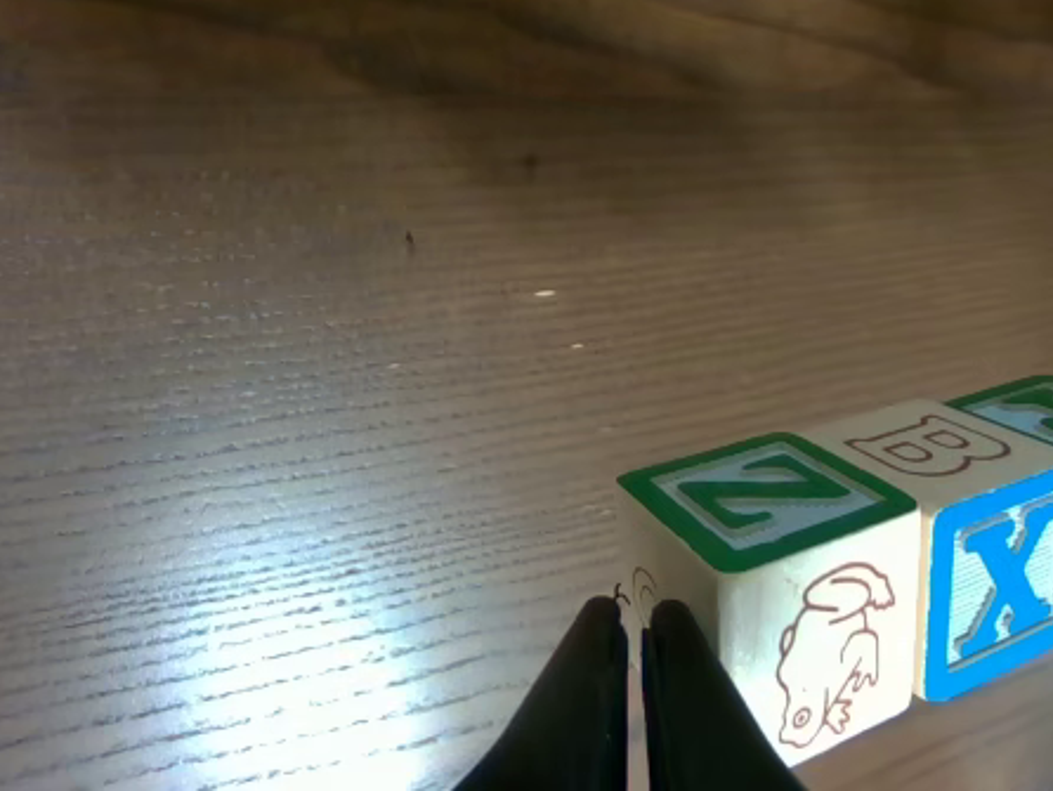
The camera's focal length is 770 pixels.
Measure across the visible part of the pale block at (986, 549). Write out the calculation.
Real size ≈ 4.0 cm
Endpoints: (921, 402), (1034, 657)
Size in the image = √((1034 - 921)² + (657 - 402)²) = 279 px
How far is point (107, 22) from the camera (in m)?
0.16
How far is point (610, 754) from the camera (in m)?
0.07
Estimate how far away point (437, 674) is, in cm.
21.4
